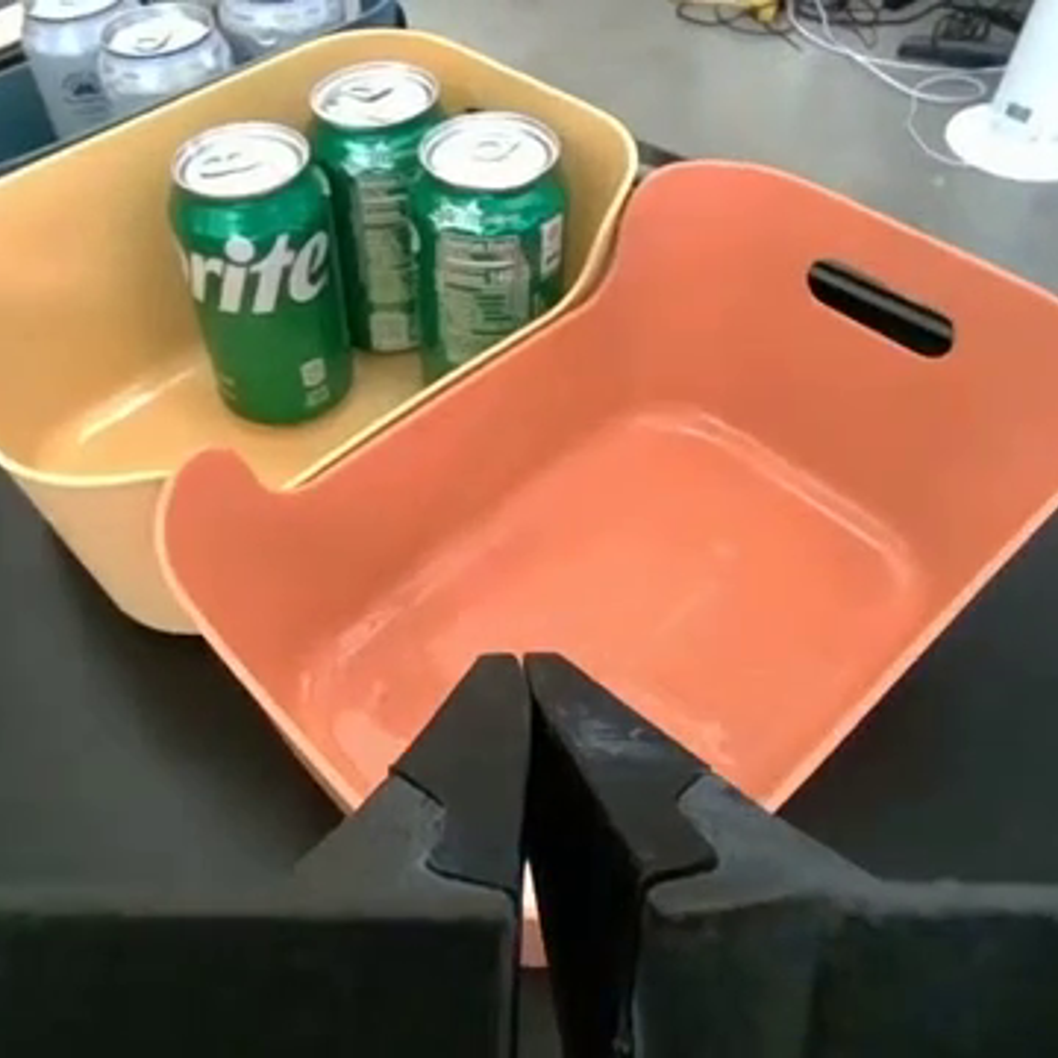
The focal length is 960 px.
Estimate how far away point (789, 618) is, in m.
0.369
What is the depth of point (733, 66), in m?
2.268
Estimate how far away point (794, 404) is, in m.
0.394
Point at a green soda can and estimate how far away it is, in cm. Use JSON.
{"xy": [486, 195], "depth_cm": 35.6}
